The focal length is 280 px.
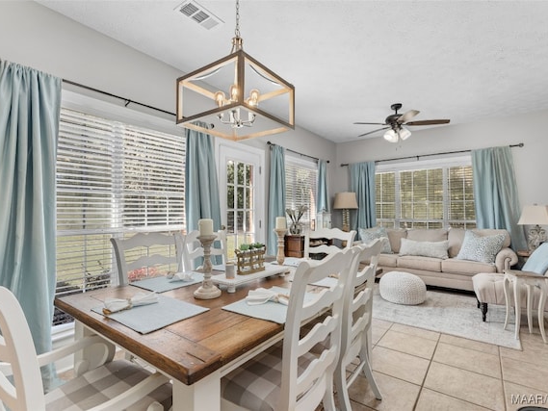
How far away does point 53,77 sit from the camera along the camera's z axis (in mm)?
2046

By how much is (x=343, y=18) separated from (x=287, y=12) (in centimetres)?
45

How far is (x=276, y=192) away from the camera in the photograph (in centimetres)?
448

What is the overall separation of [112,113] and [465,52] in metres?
3.36

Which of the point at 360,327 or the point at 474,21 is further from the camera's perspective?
the point at 474,21

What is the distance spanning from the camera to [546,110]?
440 cm

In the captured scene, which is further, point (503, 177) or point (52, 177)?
point (503, 177)

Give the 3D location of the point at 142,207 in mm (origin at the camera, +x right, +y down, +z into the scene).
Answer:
(-1303, 19, 2757)

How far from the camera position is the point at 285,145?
15.7ft

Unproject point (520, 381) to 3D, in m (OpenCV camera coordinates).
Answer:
(1.76, 1.26, 2.09)

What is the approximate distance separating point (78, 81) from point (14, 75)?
0.45 m

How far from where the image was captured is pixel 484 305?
10.3ft

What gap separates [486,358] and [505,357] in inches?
6.3

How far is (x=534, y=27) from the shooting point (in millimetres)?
2435

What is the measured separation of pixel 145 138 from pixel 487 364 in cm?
358

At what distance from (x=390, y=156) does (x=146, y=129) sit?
468 cm

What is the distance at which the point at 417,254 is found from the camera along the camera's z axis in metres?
4.69

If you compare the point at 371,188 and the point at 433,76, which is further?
the point at 371,188

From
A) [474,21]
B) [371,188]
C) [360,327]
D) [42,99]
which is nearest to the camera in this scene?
[360,327]

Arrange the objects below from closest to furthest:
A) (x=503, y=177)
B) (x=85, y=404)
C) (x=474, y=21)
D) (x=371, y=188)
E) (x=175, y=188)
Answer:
1. (x=85, y=404)
2. (x=474, y=21)
3. (x=175, y=188)
4. (x=503, y=177)
5. (x=371, y=188)

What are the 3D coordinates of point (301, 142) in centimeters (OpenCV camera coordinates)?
(50, -115, 523)

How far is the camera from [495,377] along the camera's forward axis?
2.14m

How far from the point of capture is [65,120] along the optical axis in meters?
2.22
